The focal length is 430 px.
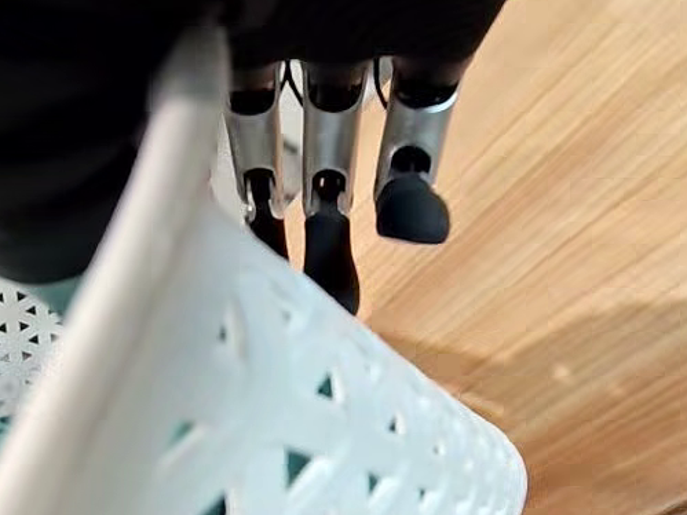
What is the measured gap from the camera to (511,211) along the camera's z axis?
1.066 ft

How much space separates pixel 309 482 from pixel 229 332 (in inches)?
1.14

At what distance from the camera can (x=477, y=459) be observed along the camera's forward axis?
0.121 meters

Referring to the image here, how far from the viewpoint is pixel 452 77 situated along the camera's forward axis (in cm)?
10.6

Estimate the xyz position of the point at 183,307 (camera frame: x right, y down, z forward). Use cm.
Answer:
(-2.1, 0.7, 5.5)

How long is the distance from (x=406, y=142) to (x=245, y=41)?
0.204 ft

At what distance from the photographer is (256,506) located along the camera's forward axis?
0.196 ft

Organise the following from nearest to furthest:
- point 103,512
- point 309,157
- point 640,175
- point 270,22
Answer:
point 103,512
point 270,22
point 309,157
point 640,175

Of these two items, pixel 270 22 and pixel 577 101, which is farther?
pixel 577 101

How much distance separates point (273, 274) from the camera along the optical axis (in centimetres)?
6.8

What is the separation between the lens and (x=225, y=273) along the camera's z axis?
0.199 feet

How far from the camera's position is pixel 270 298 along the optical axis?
6.6 centimetres

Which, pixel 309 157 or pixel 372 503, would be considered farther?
pixel 309 157

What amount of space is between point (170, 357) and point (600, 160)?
31.6 cm

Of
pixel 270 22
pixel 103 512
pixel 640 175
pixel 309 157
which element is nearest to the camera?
pixel 103 512

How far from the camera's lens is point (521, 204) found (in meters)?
0.322

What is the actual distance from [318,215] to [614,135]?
0.791 ft

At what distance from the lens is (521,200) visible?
323mm

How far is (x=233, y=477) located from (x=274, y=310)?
0.025 metres

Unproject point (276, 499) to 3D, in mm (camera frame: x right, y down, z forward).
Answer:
(-10, 37, 62)

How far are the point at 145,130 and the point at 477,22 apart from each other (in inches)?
2.39

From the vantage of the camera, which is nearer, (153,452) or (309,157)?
(153,452)

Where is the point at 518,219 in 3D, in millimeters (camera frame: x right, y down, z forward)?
(125, -26, 321)
